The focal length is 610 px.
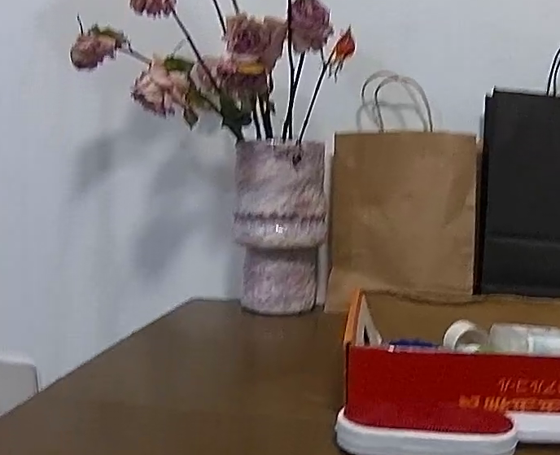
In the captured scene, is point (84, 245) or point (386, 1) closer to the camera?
point (386, 1)

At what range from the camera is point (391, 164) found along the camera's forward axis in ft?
2.789

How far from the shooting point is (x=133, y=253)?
1017 mm

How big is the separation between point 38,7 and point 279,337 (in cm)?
77.1

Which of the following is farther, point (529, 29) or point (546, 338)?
point (529, 29)

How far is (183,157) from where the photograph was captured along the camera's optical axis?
3.214 feet

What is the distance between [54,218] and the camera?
41.22 inches

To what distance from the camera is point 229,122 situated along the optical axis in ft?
2.720

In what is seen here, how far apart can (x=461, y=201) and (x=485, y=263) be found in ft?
0.309

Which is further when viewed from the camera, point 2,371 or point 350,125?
point 2,371

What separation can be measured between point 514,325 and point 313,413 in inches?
10.17

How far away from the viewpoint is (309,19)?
0.721 meters

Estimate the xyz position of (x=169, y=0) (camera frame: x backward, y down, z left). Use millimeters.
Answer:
(-778, -311, 151)

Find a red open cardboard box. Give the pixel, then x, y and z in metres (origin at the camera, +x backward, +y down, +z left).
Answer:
[530, 390], at (-0.427, 0.121, -0.192)

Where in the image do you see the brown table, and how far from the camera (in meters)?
(204, 451), 0.420 meters

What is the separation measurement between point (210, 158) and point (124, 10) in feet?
1.019

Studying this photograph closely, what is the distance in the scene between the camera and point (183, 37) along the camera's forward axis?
953 mm

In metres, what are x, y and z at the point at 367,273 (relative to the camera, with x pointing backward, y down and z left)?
(-0.855, 0.064, -0.123)

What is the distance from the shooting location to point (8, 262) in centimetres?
108.0

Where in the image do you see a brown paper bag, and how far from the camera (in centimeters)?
[404,215], 83.7 centimeters
